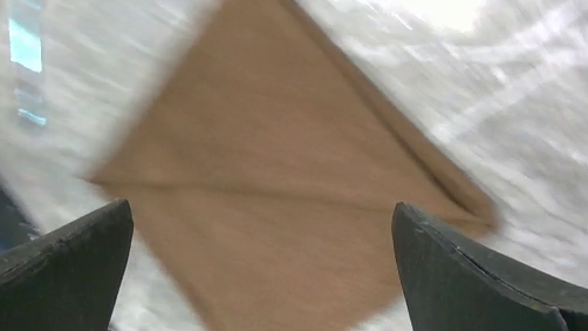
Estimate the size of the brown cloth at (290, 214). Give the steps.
True size ≈ 24.0 cm
Opposite edges: (165, 86), (381, 307)
Size in the image = √((381 − 165)² + (307 − 86)²) = 309 px
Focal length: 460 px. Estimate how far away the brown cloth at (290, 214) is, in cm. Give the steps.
Depth = focal length × true size ÷ size in the image = 460 × 24.0 ÷ 309 = 35.7 cm
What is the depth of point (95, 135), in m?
0.431
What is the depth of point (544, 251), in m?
0.263
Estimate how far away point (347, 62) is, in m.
0.306
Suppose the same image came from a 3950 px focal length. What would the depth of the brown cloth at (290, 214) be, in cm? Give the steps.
Depth = focal length × true size ÷ size in the image = 3950 × 24.0 ÷ 309 = 306.8 cm
